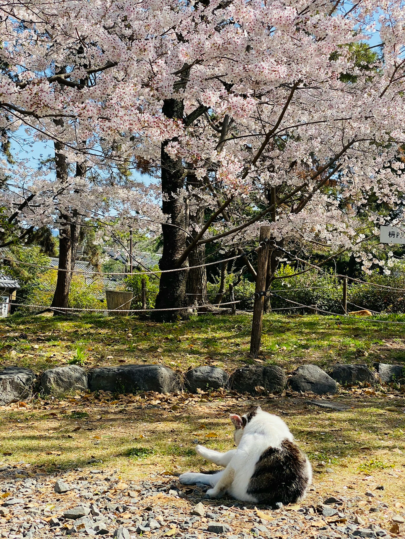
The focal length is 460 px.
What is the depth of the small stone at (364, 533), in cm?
262.5
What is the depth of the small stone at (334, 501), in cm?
305.3
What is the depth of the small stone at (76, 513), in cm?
271.9
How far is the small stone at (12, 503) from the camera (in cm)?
294.3
